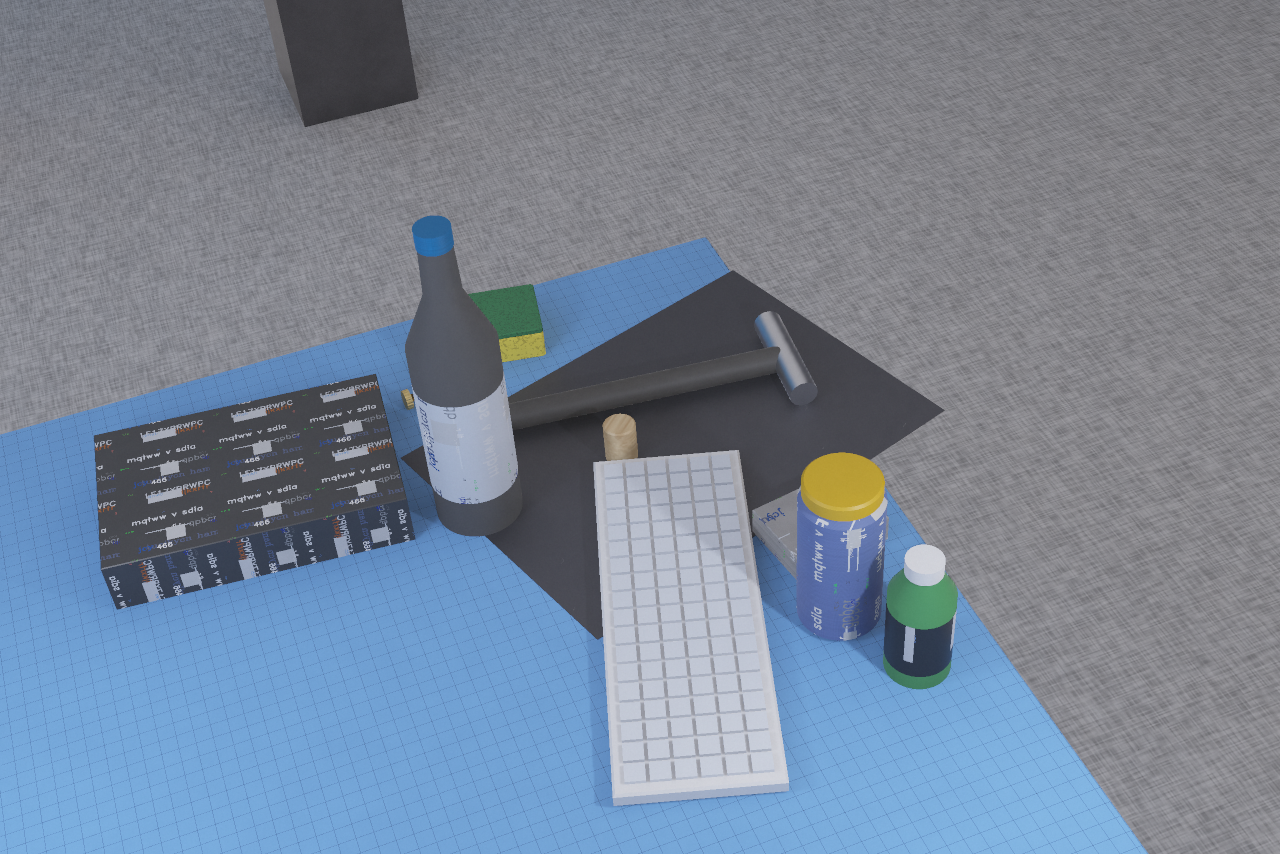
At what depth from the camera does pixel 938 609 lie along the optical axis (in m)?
1.265

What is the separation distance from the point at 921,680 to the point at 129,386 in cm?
179.7

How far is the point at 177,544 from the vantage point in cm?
141.3

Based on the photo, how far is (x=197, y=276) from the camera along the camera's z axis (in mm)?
2962

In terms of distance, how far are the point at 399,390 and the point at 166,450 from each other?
0.230m

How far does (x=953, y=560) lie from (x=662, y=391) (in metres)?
0.925

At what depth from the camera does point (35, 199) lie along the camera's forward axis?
3.169 meters

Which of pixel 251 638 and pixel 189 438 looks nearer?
pixel 251 638

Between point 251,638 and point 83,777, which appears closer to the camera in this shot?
point 83,777

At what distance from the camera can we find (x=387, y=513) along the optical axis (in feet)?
4.734

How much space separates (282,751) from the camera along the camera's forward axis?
131.3cm

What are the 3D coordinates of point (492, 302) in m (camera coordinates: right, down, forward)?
(-0.143, -0.121, 1.653)

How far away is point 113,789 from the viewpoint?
1296 mm

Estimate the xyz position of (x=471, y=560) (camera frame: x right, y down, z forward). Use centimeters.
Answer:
(-14.4, 11.4, 145.0)

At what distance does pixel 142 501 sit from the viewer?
145.4 centimetres

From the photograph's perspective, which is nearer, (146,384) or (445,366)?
(445,366)

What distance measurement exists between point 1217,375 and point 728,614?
4.954 feet
